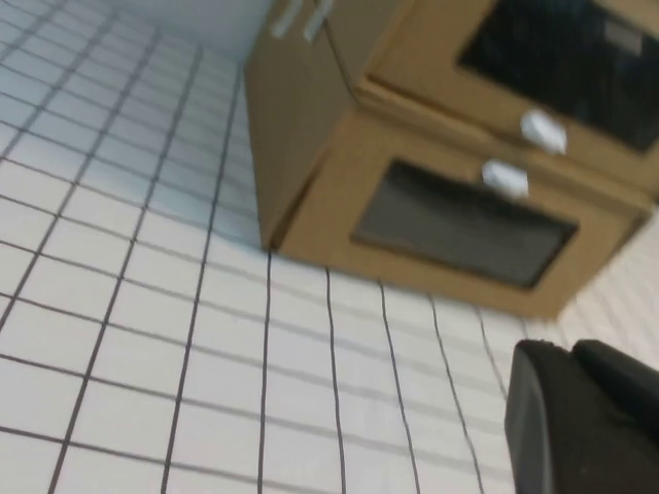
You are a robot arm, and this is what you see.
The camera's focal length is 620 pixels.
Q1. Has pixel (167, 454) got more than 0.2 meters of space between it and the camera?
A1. yes

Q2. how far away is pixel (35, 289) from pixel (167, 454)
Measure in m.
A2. Best guess: 0.126 meters.

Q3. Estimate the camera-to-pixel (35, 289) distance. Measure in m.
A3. About 0.363 meters.

